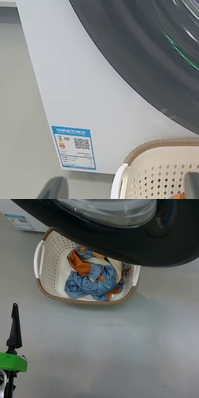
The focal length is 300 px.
<question>Next, the distance between the point at [112, 101] and the point at [31, 131]. Report lengths in cm. No need to be exact. Answer in a sentence.</question>
<answer>In the real scene, the point at [112, 101] and the point at [31, 131] are separated by 31 cm, point to point.</answer>
<question>Next, the distance between the point at [51, 69] and the point at [52, 14]. Report lengths in cm. No need to be exact. Answer in a sentence.</question>
<answer>In the real scene, the point at [51, 69] and the point at [52, 14] are separated by 8 cm, point to point.</answer>
<question>Next, the distance between the point at [135, 27] and the point at [44, 51]. Report lengths in cm. No need to be exact. Answer in a sentence.</question>
<answer>In the real scene, the point at [135, 27] and the point at [44, 51] are separated by 14 cm, point to point.</answer>
